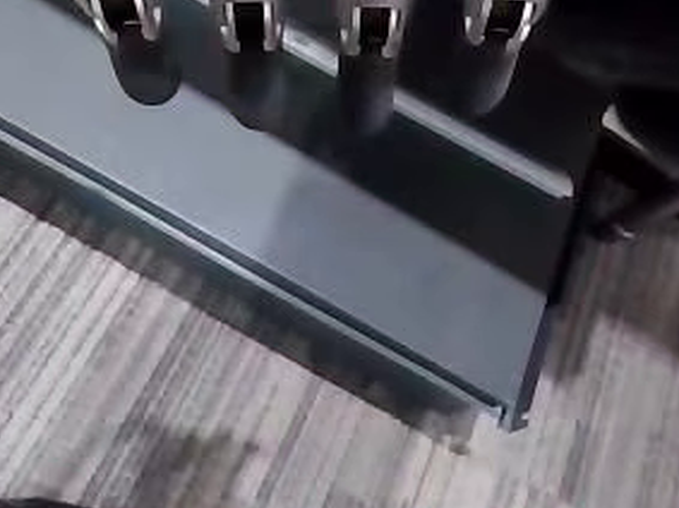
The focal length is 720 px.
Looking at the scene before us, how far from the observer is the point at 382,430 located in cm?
63.2

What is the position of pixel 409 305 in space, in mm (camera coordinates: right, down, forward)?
(52, 38, 531)

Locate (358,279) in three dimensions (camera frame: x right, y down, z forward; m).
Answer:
(0.015, 0.019, 0.527)

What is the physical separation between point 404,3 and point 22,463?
0.503 m

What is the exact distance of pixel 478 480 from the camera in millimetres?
643

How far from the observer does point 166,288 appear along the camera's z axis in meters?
0.614

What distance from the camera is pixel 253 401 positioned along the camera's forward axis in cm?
60.5

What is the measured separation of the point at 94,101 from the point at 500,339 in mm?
334

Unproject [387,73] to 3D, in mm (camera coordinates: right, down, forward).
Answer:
(11, -39, 163)

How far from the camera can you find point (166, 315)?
0.606 metres

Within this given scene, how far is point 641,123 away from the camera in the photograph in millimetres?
90

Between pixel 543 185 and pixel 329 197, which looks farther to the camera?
pixel 543 185

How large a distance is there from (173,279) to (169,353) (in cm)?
6.4

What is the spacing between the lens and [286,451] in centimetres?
60.0

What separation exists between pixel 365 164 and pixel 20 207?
0.282 meters

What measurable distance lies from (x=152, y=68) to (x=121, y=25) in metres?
0.014

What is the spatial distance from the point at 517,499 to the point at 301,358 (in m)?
0.233

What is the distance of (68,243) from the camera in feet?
1.971

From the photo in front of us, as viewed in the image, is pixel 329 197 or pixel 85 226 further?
pixel 85 226

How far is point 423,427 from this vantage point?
2.115ft
